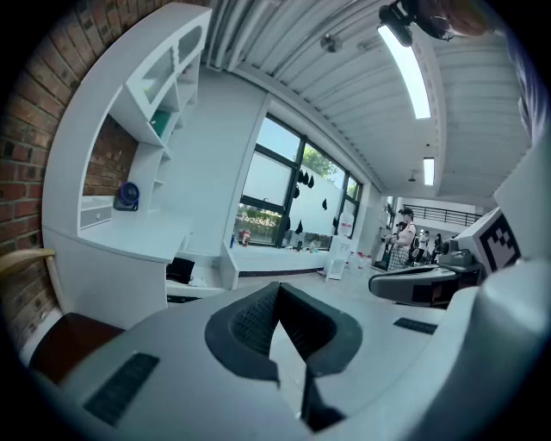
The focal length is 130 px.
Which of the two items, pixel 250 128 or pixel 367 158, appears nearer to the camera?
pixel 250 128

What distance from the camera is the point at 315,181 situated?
2.545 m

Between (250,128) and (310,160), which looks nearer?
(250,128)

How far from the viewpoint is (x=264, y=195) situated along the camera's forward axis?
201.5cm

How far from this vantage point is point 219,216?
1428 mm

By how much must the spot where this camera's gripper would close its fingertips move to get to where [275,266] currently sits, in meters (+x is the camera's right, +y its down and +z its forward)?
(-0.033, 0.697, 1.865)

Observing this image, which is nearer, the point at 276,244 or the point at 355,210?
the point at 276,244

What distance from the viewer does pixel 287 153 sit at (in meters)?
2.120

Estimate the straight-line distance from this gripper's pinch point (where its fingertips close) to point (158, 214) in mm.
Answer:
1135

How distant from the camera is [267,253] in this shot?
1.860 meters

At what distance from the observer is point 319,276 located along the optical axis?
7.535 ft

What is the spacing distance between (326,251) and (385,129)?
9.172 ft

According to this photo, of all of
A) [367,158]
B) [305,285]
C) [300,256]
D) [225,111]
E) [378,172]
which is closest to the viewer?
[225,111]

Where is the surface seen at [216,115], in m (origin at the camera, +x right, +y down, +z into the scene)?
(-0.684, -1.178, 1.173)

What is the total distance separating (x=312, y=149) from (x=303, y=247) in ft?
6.634

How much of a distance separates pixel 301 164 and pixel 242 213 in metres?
1.376

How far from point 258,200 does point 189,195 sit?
0.992 metres

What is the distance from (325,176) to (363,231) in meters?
2.094

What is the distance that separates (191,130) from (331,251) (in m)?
2.899

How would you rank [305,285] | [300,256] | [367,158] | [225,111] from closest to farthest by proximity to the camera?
[225,111] → [305,285] → [300,256] → [367,158]

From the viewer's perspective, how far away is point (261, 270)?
185.0cm

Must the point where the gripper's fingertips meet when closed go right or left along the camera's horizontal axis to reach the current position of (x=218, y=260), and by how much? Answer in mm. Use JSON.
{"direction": "left", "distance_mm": 361}

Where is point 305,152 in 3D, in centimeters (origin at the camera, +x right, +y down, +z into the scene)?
(54.8, -127.4, 231.0)

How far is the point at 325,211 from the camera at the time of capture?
284.9 centimetres

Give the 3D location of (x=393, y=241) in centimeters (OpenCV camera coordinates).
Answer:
(176.7, 34.4, 157.3)

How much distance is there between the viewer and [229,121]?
4.170ft

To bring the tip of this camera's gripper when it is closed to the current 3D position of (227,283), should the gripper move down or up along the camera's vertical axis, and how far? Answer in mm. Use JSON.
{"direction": "down", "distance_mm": 229}
